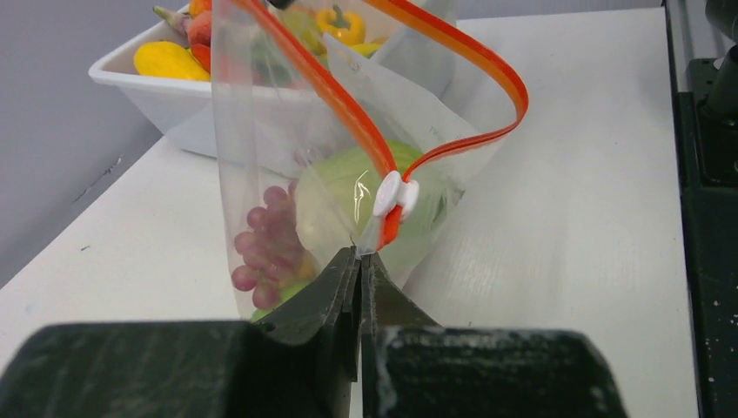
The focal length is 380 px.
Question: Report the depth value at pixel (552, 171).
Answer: Approximately 382 millimetres

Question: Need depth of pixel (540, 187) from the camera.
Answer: Approximately 373 millimetres

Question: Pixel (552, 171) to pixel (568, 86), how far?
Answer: Approximately 153 millimetres

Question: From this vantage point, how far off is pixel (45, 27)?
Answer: Approximately 503 millimetres

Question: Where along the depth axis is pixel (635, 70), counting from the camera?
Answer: Approximately 454 millimetres

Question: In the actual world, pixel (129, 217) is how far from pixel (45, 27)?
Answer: Approximately 280 millimetres

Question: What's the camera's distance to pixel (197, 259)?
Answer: Approximately 420 millimetres

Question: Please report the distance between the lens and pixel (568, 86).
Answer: Approximately 464 millimetres

